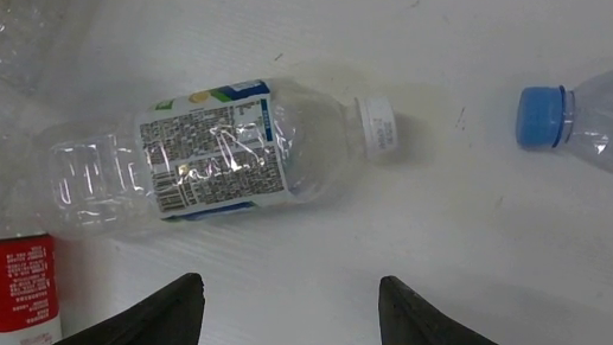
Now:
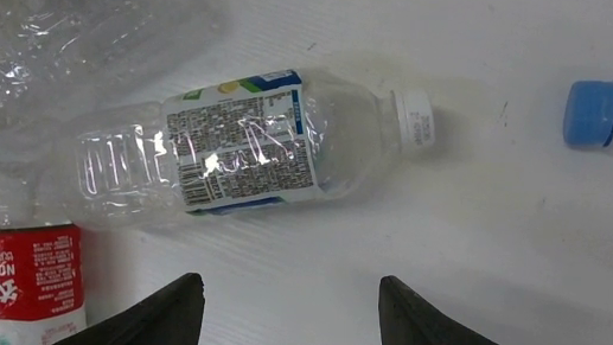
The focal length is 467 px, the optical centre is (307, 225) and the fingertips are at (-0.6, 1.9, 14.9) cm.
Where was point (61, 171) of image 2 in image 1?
[33, 182]
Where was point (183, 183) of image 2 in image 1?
[157, 190]
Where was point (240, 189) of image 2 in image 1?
[213, 195]
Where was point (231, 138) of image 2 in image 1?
[204, 146]
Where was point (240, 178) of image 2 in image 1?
[213, 184]
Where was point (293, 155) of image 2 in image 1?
[264, 162]
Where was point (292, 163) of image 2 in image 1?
[263, 168]
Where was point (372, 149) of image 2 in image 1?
[339, 155]
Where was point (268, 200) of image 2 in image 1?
[241, 205]
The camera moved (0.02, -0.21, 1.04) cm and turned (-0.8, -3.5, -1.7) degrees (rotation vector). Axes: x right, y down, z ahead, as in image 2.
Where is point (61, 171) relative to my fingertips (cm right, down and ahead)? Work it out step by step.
Same point in image 1: (33, 182)
Lens distortion: small
Corrected for the turn = (33, 182) rotated by (0.8, 3.5, 1.7) degrees = (71, 169)
Disparity in x = 71 - 61 = 10 px
Pixels from centre = 71 - 307 = -236 px
Depth = (focal length * move right - pixels from centre * move ahead) / disparity = (467 * 0.02 - (-236) * 1.04) / 10 = (9.34 - (-245.44)) / 10 = 254.78 / 10 = 25.5 cm
Right of the camera = (x - centre x) * depth / focal length = (61 - 307) * 25.5 / 467 = -13.4 cm
Down from the camera = (y - centre y) * depth / focal length = (171 - 225) * 25.5 / 467 = -2.9 cm
From the fingertips = (right, down, depth) - fingertips = (-13.4, -2.9, 25.5) - (-0.6, 1.9, 14.9) = (-12.8, -4.8, 10.6) cm
Between the fingers? no
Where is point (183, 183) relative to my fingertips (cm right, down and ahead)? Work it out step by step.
Same point in image 1: (157, 190)
Lens distortion: small
Corrected for the turn = (157, 190) rotated by (0.8, 3.5, 1.7) degrees = (189, 180)
Disparity in x = 189 - 183 = 6 px, too small to triangulate
Depth: about 22.7 cm
Right of the camera = (x - centre x) * depth / focal length = (183 - 307) * 22.7 / 467 = -6.0 cm
Down from the camera = (y - centre y) * depth / focal length = (183 - 225) * 22.7 / 467 = -2.0 cm
From the fingertips = (right, down, depth) - fingertips = (-6.0, -2.0, 22.7) - (-0.6, 1.9, 14.9) = (-5.4, -3.9, 7.8) cm
Between the fingers? no
